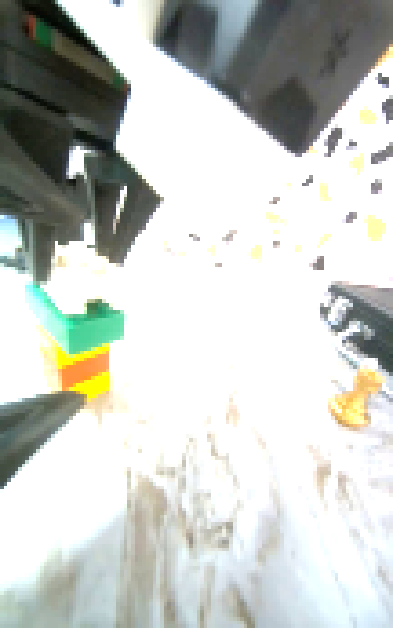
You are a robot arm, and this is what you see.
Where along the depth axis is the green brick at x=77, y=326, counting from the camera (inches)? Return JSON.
{"answer_in": 4.4}

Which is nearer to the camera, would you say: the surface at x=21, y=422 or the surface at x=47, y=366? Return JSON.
{"answer": "surface at x=21, y=422"}

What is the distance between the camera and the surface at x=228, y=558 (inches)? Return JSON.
{"answer_in": 4.0}

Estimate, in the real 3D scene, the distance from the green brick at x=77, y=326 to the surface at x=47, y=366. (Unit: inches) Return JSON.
{"answer_in": 2.2}

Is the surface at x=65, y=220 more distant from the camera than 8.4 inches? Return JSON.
{"answer": false}

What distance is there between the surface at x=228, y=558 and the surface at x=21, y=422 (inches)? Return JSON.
{"answer_in": 4.2}

